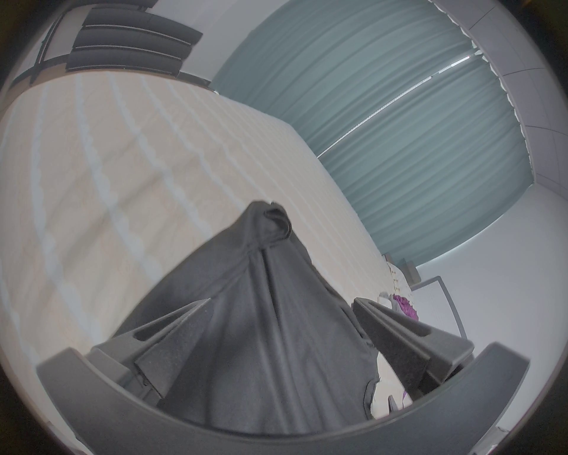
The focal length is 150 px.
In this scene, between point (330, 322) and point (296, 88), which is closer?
point (330, 322)

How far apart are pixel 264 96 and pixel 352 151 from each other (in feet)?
3.461

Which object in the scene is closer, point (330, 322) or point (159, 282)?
point (159, 282)

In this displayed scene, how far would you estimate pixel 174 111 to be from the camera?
219 mm

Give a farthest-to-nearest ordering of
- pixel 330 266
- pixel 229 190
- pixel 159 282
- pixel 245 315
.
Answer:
pixel 330 266 > pixel 229 190 > pixel 245 315 > pixel 159 282

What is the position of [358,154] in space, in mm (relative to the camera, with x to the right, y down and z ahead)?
(690, -669, 1250)

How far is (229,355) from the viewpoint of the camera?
119 millimetres

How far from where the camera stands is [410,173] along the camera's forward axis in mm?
1126

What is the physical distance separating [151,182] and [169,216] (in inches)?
2.03

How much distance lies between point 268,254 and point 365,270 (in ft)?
1.813

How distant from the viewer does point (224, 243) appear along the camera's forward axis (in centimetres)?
17.5

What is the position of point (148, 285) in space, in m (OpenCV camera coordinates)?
(-0.118, 0.050, 0.101)

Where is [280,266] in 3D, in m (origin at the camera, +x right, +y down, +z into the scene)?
(-0.004, 0.059, 0.228)

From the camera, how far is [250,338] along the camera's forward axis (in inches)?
5.68

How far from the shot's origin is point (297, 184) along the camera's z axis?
47.3 centimetres

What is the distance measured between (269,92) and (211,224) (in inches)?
67.97

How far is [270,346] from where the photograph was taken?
0.152m

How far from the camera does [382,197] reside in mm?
1325

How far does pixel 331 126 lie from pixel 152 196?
1.518 meters

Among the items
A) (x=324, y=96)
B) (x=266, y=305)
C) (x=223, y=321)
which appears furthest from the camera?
(x=324, y=96)

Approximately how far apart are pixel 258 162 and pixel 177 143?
19.6 cm

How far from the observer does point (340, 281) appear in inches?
14.47

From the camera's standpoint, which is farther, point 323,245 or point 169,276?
point 323,245
